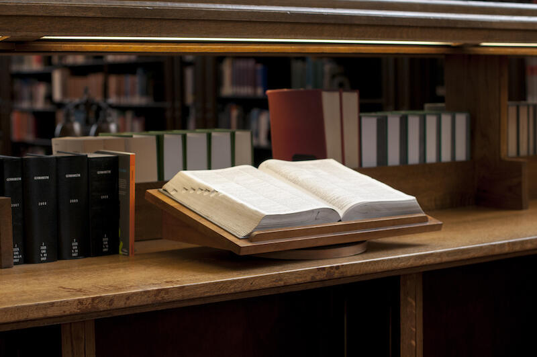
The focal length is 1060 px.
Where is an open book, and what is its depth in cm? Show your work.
Location: (285, 195)
Opposite edges: (162, 189), (416, 201)
Size in pixels = sqrt((416 - 162)^2 + (201 - 189)^2) = 254 px
Real size ≈ 57.3 cm
Depth = focal length * real size / size in pixels = 1060 * 57.3 / 254 = 239.1 cm
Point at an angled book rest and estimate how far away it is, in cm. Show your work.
Location: (288, 236)
Opposite edges: (164, 228), (437, 230)
Size in pixels = sqrt((437 - 164)^2 + (230 - 228)^2) = 273 px
Real size ≈ 60.3 cm
Depth = focal length * real size / size in pixels = 1060 * 60.3 / 273 = 234.1 cm
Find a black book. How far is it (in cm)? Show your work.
Location: (39, 208)
Opposite edges: (38, 156), (41, 262)
Size in pixels = sqrt((41 - 38)^2 + (262 - 156)^2) = 106 px
Real size ≈ 23.3 cm
Depth = focal length * real size / size in pixels = 1060 * 23.3 / 106 = 233.0 cm
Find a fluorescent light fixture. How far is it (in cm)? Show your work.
Location: (235, 39)
Opposite edges: (44, 39), (450, 42)
Size in pixels = sqrt((450 - 44)^2 + (42 - 39)^2) = 406 px
Real size ≈ 98.2 cm
Depth = focal length * real size / size in pixels = 1060 * 98.2 / 406 = 256.4 cm
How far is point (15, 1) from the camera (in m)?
2.141
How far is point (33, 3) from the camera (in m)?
2.158
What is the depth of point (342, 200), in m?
2.398
